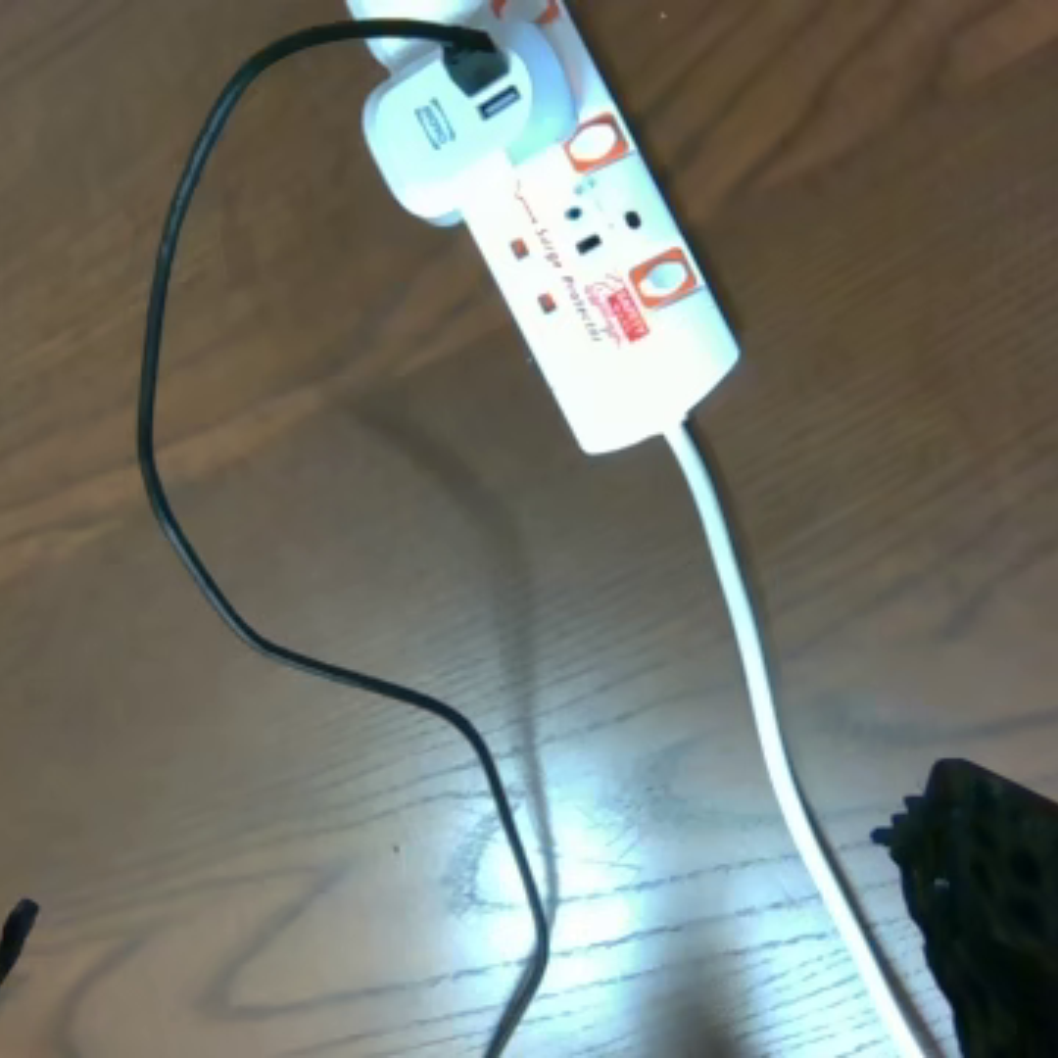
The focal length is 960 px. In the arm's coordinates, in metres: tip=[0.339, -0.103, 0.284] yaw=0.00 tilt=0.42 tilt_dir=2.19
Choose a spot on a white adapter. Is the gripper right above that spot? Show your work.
White adapter: at (518, 163)
Where the gripper would land: (586, 547)
Gap right in the image ≈ -0.023 m
Gap up in the image ≈ 0.137 m
Image right, in the arm's axes = (cos(yaw), sin(yaw)) = (cos(0.00), sin(0.00)) = (1.000, 0.000)
Image up, in the arm's axes = (-sin(yaw), cos(yaw)) = (0.000, 1.000)
Move = gap right × image right + gap up × image up = -0.023 × (1.000, 0.000) + 0.137 × (0.000, 1.000) = (-0.023, 0.137) m
Target = tip + move = (0.339, -0.103) + (-0.023, 0.137) = (0.316, 0.034) m
Length of the move = √((-0.023)² + 0.137²) = 0.139 m
Lined up (within 0.02 m)? 0.139 ≥ 0.02, so no
